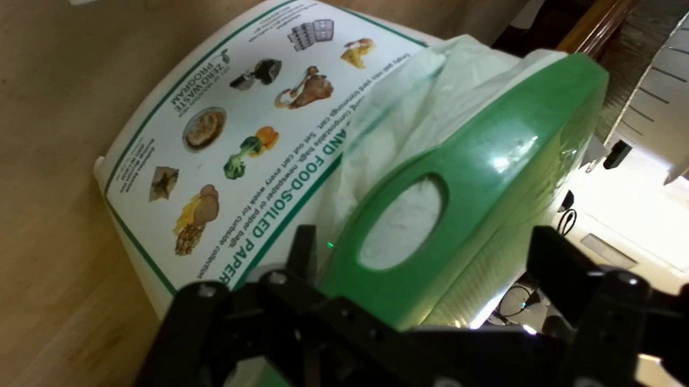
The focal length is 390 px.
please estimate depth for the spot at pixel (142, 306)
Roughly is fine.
Roughly 15 inches
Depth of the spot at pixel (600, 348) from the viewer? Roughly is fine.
Roughly 3 inches
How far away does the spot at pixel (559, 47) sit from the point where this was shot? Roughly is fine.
Roughly 19 inches
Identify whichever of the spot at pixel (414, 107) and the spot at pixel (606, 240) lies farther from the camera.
The spot at pixel (606, 240)
